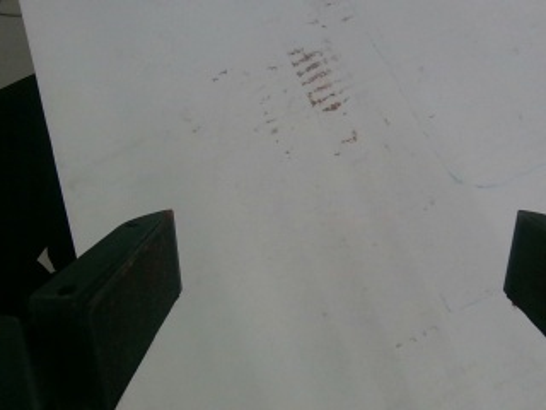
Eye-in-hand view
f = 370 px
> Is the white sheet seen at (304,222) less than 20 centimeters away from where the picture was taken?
no
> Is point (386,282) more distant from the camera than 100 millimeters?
yes
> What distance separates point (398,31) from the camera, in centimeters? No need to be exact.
33 centimeters
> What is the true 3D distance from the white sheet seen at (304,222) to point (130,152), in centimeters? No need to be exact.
16 centimeters
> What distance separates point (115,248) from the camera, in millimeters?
78 millimeters
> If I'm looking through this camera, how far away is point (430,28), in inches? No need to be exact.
13 inches
